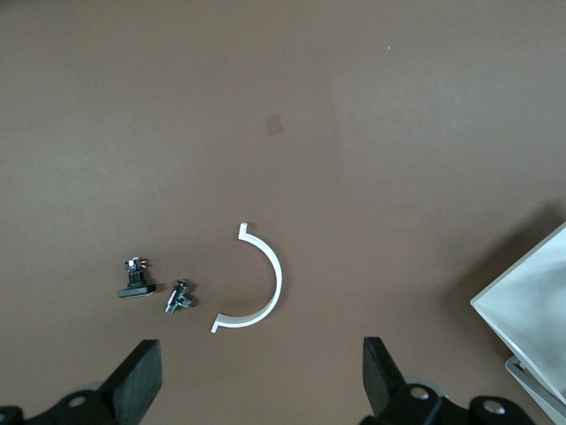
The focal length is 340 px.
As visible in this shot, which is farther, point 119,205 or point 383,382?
point 119,205

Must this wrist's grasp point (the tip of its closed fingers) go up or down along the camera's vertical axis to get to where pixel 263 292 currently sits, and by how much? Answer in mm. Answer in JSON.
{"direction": "down", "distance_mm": 68}

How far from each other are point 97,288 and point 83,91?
1.090ft

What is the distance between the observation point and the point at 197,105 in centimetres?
55.2

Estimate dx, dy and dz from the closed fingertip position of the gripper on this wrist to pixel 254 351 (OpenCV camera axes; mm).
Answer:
(-45, 176, 438)

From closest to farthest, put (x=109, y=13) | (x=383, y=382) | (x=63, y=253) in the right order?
(x=383, y=382), (x=109, y=13), (x=63, y=253)

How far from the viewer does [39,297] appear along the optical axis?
60.4 cm

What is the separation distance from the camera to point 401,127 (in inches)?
21.45

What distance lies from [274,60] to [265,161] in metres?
0.16

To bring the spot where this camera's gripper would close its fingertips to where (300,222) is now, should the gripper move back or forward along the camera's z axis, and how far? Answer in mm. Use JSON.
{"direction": "forward", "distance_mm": 406}

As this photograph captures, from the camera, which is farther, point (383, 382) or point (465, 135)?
point (465, 135)

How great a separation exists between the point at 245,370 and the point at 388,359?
539 mm

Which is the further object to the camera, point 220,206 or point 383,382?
point 220,206

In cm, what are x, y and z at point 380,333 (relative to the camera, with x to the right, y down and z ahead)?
(16.4, 20.2, 59.0)

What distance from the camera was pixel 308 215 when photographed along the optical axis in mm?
568

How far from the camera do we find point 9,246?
23.35 inches

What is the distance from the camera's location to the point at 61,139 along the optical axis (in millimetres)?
566

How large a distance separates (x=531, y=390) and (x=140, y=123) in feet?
2.48

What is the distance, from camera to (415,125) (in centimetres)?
54.4

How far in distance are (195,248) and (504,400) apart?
1.742 feet

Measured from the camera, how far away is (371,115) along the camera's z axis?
0.54 metres

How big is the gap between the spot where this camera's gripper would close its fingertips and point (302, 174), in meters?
0.42

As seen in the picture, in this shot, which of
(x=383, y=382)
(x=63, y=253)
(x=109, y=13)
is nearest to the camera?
(x=383, y=382)

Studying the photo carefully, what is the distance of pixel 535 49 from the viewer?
52.2 cm

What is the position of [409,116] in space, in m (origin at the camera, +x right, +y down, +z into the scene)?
(0.197, -0.159, 0.542)

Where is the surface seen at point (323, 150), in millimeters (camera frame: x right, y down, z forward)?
(60, -105, 554)

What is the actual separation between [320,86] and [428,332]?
0.45m
